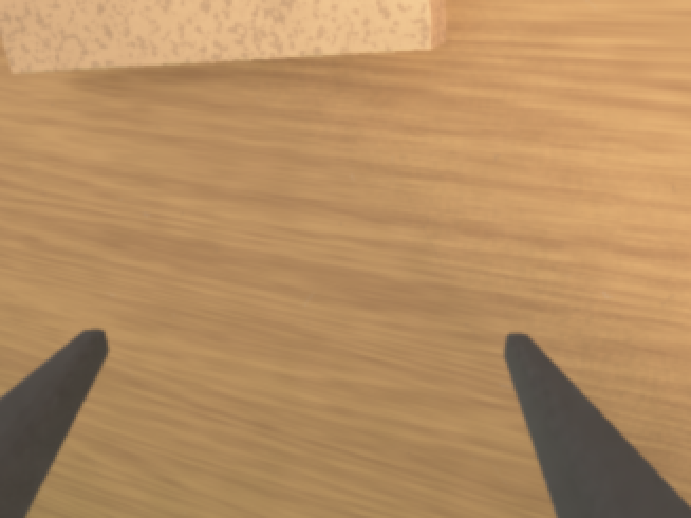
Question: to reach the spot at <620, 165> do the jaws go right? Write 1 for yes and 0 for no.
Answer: 1

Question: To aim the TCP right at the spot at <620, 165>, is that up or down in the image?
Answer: up

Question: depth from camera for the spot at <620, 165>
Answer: 213 mm

